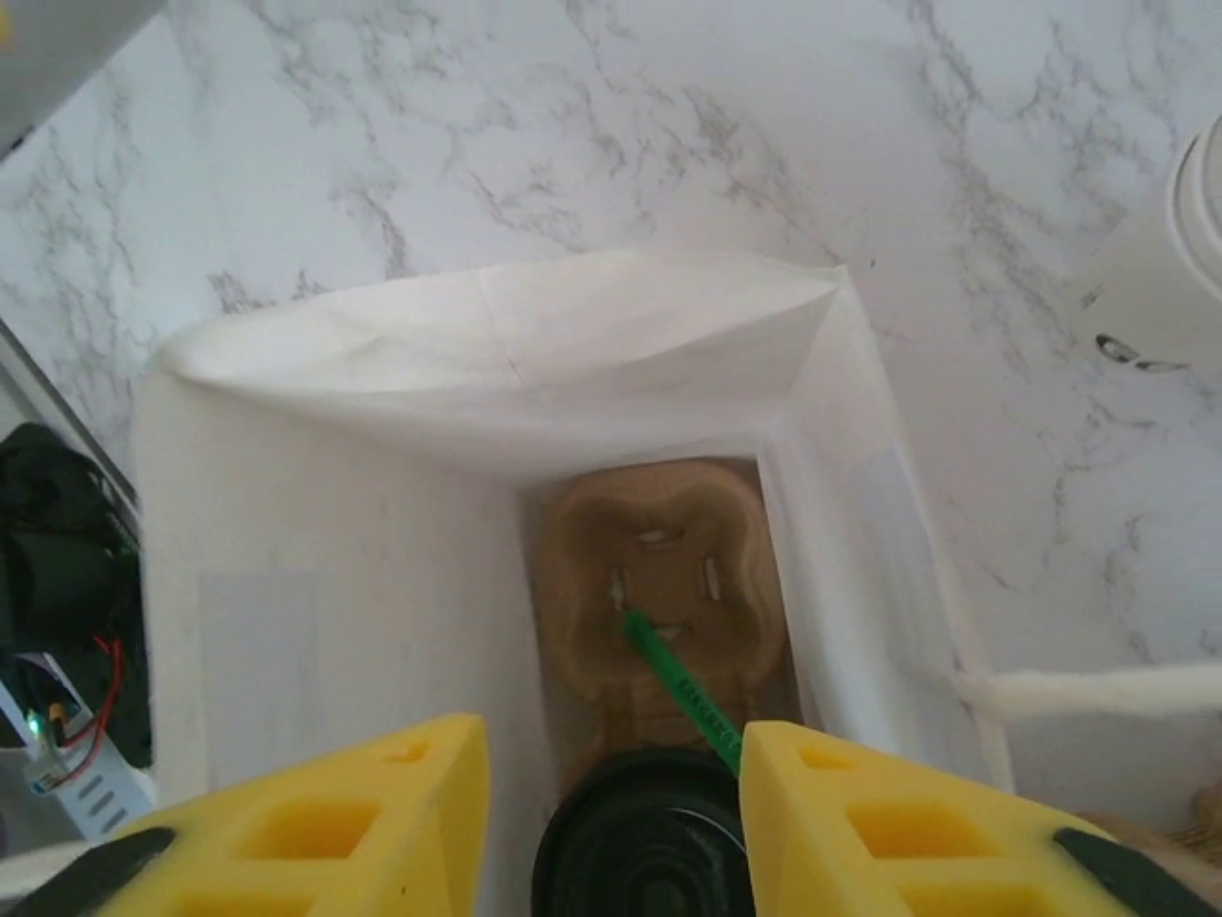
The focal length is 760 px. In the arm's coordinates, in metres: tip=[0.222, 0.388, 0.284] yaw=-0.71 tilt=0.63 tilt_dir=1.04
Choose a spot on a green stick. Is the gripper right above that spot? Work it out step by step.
Green stick: pixel (680, 692)
Where the gripper would land: (691, 631)
Offset right in the picture: about -0.001 m
Offset up in the picture: about -0.020 m
Picture right, in the arm's axes = (cos(yaw), sin(yaw)) = (cos(-0.71), sin(-0.71)) = (0.758, -0.652)
Picture up, in the arm's axes = (-sin(yaw), cos(yaw)) = (0.652, 0.758)
Move = offset right * picture right + offset up * picture up = -0.001 * (0.758, -0.652) + (-0.020) * (0.652, 0.758) = (-0.014, -0.015) m
New position = tip + move = (0.222, 0.388) + (-0.014, -0.015) = (0.208, 0.373) m
Distance to move = sqrt((-0.014)^2 + (-0.015)^2) = 0.021 m
Lined up (within 0.02 m)? 0.021 >= 0.02, so no
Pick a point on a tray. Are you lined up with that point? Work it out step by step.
Tray: pixel (669, 574)
Where the gripper would land: (691, 631)
Offset right in the picture: about -0.010 m
Offset up in the picture: about 0.027 m
Picture right, in the arm's axes = (cos(yaw), sin(yaw)) = (cos(-0.71), sin(-0.71)) = (0.758, -0.652)
Picture up, in the arm's axes = (-sin(yaw), cos(yaw)) = (0.652, 0.758)
Move = offset right * picture right + offset up * picture up = -0.010 * (0.758, -0.652) + 0.027 * (0.652, 0.758) = (0.010, 0.027) m
New position = tip + move = (0.222, 0.388) + (0.010, 0.027) = (0.232, 0.415) m
Distance to move = sqrt(0.010^2 + 0.027^2) = 0.029 m
Lined up (within 0.02 m)? 0.029 >= 0.02, so no
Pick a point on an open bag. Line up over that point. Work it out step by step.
Open bag: pixel (497, 325)
Where the gripper would land: (691, 631)
Offset right in the picture: about -0.022 m
Offset up in the picture: about 0.063 m
Picture right, in the arm's axes = (cos(yaw), sin(yaw)) = (cos(-0.71), sin(-0.71)) = (0.758, -0.652)
Picture up, in the arm's axes = (-sin(yaw), cos(yaw)) = (0.652, 0.758)
Move = offset right * picture right + offset up * picture up = -0.022 * (0.758, -0.652) + 0.063 * (0.652, 0.758) = (0.024, 0.062) m
New position = tip + move = (0.222, 0.388) + (0.024, 0.062) = (0.246, 0.450) m
Distance to move = sqrt(0.024^2 + 0.062^2) = 0.066 m
Lined up before moving (within 0.02 m)? 0.066 >= 0.02, so no
